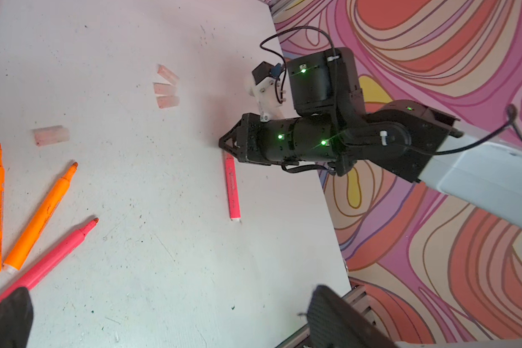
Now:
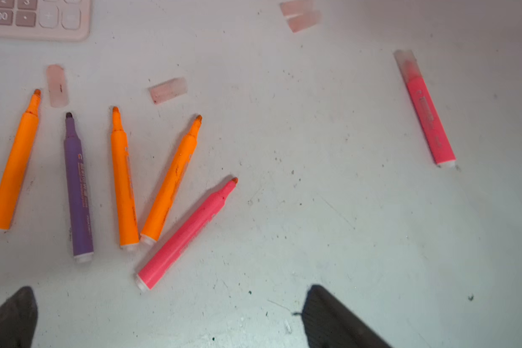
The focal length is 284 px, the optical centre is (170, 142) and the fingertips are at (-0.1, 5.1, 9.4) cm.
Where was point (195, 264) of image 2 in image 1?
[50, 290]
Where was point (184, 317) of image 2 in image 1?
[33, 336]
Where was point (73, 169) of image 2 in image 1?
out of view
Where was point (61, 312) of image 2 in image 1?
out of view
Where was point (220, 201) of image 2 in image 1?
[81, 236]
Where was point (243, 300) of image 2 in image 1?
[86, 318]
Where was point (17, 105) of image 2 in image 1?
out of view
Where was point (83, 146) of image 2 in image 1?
out of view
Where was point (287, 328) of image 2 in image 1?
[116, 338]
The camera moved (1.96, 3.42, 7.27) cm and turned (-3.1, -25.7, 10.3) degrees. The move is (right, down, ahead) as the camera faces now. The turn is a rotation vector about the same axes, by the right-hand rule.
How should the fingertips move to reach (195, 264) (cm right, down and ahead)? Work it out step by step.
Match in image 1: (50, 290)
Lens distortion: small, but non-square pixels can throw off triangulation
Depth by eye ≈ 24.5 cm
Right of the camera ≈ 2.1 cm
Down from the camera ≈ 9.9 cm
Offset = (right, down, depth) - fingertips = (2.1, 9.9, 24.5) - (-0.1, 5.1, 9.4) = (2.2, 4.8, 15.1) cm
Between the fingers? no
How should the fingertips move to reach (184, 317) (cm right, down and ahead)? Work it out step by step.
Match in image 1: (33, 336)
Lens distortion: small, but non-square pixels can throw off triangulation
Depth by eye ≈ 23.1 cm
Right of the camera ≈ 1.1 cm
Down from the camera ≈ 13.3 cm
Offset = (right, down, depth) - fingertips = (1.1, 13.3, 23.1) - (-0.1, 5.1, 9.4) = (1.2, 8.2, 13.7) cm
Between the fingers? no
